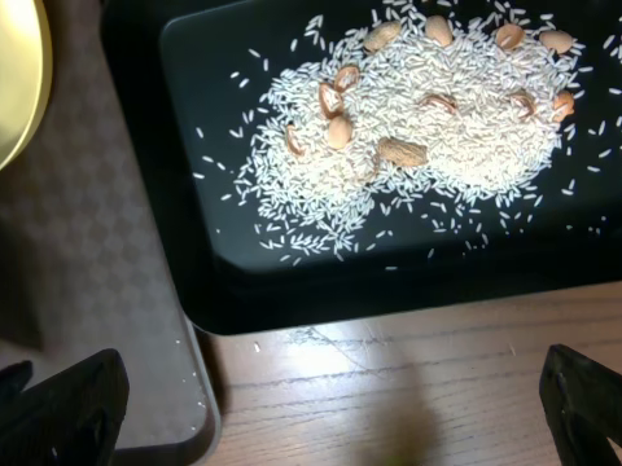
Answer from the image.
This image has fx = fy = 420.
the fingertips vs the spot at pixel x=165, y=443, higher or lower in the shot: higher
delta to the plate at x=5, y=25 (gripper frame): 18.2 cm left, then 7.9 cm up, then 18.9 cm forward
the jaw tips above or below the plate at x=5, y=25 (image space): below
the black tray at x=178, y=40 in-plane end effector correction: 8.4 cm left, then 7.1 cm up
